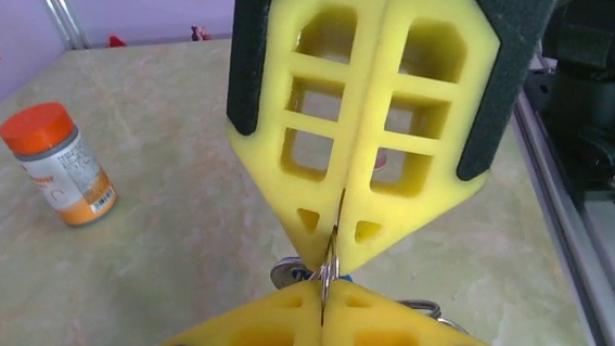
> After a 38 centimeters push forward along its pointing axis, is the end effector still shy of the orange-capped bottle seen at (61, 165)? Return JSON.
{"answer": false}
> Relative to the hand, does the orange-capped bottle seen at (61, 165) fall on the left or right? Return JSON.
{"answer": "left"}
